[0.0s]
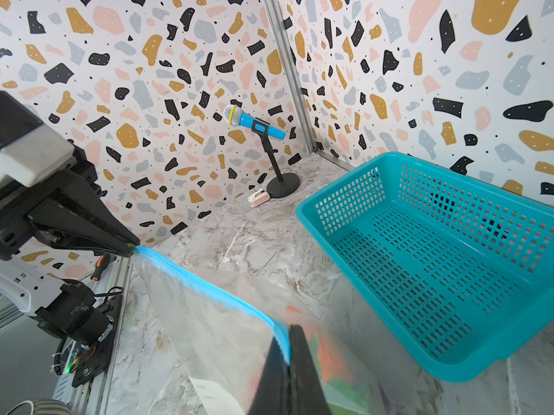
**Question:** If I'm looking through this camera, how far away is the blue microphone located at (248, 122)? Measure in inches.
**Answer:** 25.2

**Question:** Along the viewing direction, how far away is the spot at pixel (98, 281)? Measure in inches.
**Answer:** 29.4

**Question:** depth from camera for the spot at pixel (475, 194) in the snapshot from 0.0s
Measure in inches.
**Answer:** 14.0

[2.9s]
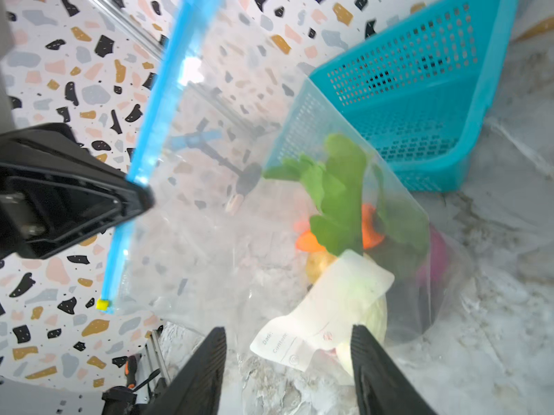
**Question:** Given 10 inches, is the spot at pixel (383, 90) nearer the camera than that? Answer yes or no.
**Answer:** No

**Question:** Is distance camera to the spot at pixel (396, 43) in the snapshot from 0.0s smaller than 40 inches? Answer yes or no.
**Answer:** Yes

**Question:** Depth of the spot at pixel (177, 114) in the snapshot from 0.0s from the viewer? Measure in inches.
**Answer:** 28.9

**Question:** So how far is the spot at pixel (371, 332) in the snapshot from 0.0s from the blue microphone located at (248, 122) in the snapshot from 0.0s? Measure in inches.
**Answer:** 21.3

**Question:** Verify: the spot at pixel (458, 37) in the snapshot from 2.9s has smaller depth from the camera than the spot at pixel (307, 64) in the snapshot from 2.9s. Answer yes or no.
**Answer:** Yes

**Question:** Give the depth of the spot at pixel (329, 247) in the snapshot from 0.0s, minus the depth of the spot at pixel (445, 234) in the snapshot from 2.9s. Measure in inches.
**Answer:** 4.1

